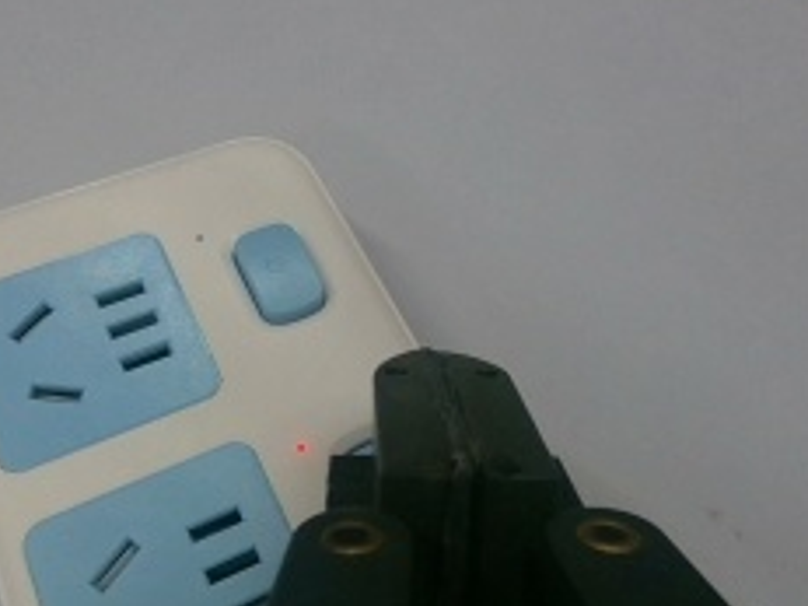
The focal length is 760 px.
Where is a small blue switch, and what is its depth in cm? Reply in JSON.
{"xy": [271, 257], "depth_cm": 12.6}
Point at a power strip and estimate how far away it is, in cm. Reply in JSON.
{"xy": [162, 320], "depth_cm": 12.1}
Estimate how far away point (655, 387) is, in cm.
15.5
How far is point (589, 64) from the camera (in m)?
0.199
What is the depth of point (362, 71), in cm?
19.2
